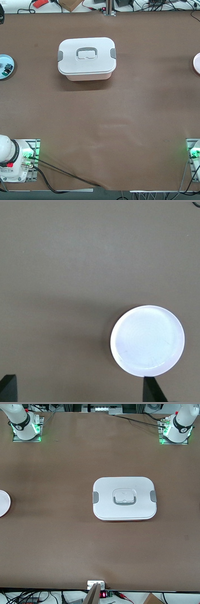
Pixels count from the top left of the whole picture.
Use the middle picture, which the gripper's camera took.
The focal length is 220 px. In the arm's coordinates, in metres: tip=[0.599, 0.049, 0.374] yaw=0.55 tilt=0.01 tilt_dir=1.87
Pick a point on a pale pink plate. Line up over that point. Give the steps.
Pale pink plate: at (148, 339)
Going straight down, the gripper lands at: (90, 310)
Gap right in the picture ≈ 0.148 m
Gap up in the picture ≈ -0.078 m
Picture right, in the arm's axes = (cos(yaw), sin(yaw)) = (cos(0.55), sin(0.55)) = (0.853, 0.523)
Picture up, in the arm's axes = (-sin(yaw), cos(yaw)) = (-0.523, 0.853)
Move = gap right × picture right + gap up × picture up = 0.148 × (0.853, 0.523) + (-0.078) × (-0.523, 0.853) = (0.167, 0.011) m
Target = tip + move = (0.599, 0.049) + (0.167, 0.011) = (0.766, 0.060) m
Length of the move = √(0.167² + 0.011²) = 0.167 m
Lined up already (within 0.02 m)? 0.167 ≥ 0.02, so no
